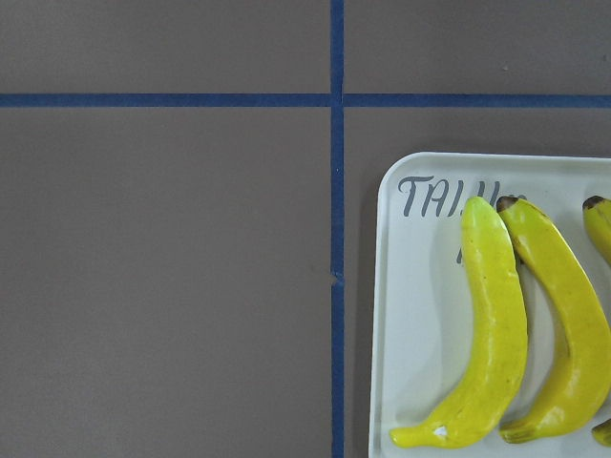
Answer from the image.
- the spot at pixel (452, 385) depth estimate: 35.5 cm
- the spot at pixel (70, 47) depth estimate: 32.5 cm
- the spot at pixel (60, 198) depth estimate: 33.4 cm
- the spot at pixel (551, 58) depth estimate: 33.6 cm
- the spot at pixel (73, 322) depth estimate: 34.2 cm
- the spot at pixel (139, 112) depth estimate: 33.0 cm
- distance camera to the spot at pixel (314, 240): 34.3 cm
